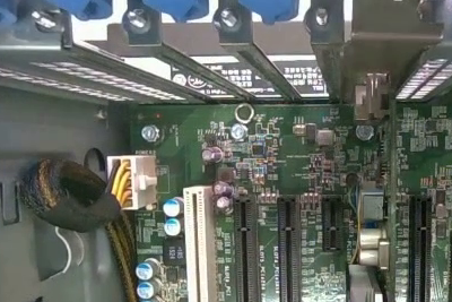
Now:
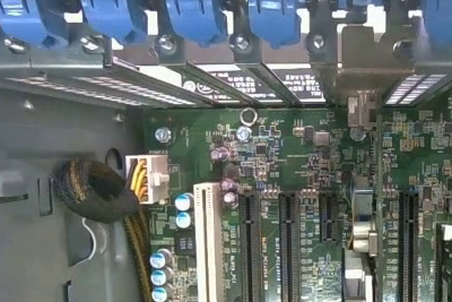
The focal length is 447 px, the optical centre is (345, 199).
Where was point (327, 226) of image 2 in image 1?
[330, 234]
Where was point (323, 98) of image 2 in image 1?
[326, 93]
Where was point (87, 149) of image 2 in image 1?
[63, 149]
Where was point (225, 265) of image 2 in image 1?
[218, 276]
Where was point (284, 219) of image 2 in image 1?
[283, 227]
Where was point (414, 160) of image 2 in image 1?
[426, 161]
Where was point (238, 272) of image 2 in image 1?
[233, 283]
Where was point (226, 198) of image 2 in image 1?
[219, 203]
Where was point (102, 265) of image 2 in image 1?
[80, 277]
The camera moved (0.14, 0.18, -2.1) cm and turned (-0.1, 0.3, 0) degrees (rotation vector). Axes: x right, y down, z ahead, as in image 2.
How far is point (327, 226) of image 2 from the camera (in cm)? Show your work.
Match in image 1: (330, 234)
Lens distortion: small
Without the rotation = (330, 234) rotated by (0.1, -0.3, 0) degrees = (328, 233)
Disparity in y = 233 - 226 = 7 px, too small to triangulate
Depth: about 23.0 cm
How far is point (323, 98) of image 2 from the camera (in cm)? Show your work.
Match in image 1: (326, 93)
Lens distortion: small
Without the rotation = (326, 93) rotated by (0.1, -0.3, 0) degrees = (324, 92)
Disparity in y = 92 - 98 = -6 px, too small to triangulate
Depth: about 20.9 cm
